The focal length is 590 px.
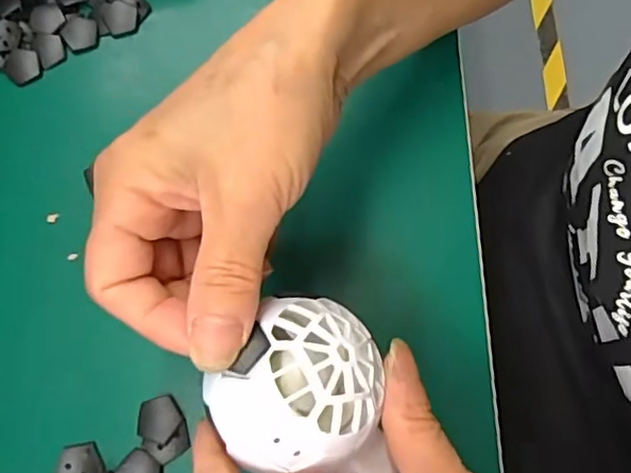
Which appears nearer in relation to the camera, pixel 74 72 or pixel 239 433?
pixel 239 433

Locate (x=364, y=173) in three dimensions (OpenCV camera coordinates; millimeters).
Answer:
(23, -30, 279)

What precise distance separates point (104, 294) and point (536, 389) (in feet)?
0.726

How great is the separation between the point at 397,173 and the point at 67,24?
0.194 metres

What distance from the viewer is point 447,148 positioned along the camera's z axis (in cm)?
27.8

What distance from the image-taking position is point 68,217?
0.287 metres

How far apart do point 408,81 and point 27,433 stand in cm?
23.0

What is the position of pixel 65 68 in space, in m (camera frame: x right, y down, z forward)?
(-0.132, -0.089, 0.307)

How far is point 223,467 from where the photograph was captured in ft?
0.654

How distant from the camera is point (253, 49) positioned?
0.183 m

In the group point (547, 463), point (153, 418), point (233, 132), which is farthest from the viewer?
point (547, 463)

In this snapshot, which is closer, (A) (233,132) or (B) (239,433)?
(A) (233,132)

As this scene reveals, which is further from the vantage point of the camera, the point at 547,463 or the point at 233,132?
the point at 547,463

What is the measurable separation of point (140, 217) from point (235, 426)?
0.075 m

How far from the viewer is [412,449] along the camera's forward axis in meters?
0.201

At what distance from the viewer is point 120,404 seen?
26.6 cm

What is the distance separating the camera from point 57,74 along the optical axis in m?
0.307

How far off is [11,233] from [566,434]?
28.2 cm

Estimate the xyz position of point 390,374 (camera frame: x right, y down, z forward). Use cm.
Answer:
(2.6, 4.8, 21.4)

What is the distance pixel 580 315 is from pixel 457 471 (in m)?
0.123

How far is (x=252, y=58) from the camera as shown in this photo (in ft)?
0.596

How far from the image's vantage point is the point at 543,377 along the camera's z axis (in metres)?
0.309

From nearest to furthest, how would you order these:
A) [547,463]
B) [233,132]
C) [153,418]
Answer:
[233,132], [153,418], [547,463]
